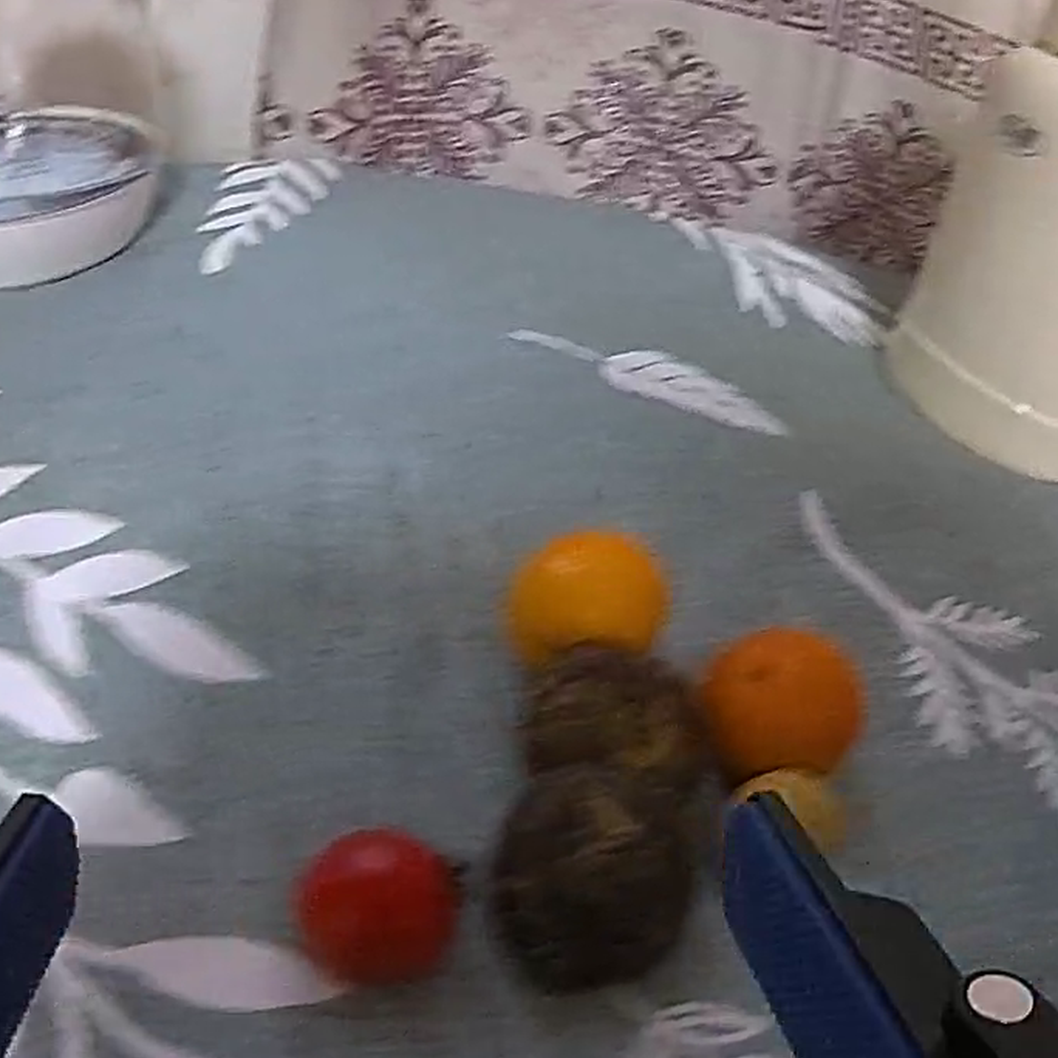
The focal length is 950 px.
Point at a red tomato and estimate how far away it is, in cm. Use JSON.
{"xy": [379, 899], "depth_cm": 15.7}
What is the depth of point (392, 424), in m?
0.307
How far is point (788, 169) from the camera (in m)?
0.524
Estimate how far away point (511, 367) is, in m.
0.346
